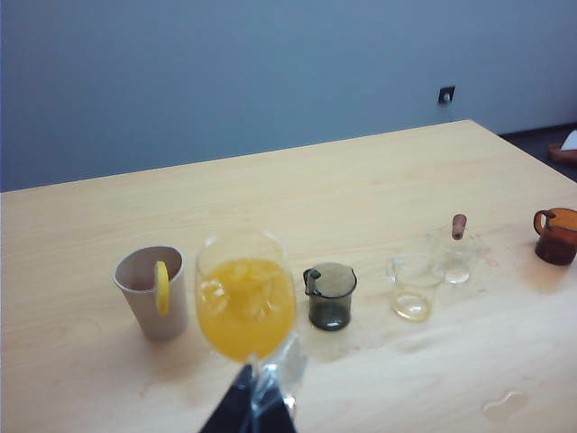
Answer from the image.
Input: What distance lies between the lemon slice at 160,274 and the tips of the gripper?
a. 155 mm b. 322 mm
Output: b
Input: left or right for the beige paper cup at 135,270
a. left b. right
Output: a
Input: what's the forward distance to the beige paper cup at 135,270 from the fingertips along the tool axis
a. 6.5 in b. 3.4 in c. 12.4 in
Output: c
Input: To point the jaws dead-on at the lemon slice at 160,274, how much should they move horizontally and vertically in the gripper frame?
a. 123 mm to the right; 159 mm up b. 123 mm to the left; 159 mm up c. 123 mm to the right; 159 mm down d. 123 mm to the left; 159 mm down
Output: d
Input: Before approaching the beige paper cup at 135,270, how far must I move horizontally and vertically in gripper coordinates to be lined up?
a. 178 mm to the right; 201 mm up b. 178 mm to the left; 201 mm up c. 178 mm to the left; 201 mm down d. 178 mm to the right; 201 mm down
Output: c
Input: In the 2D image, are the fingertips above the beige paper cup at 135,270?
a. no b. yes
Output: a
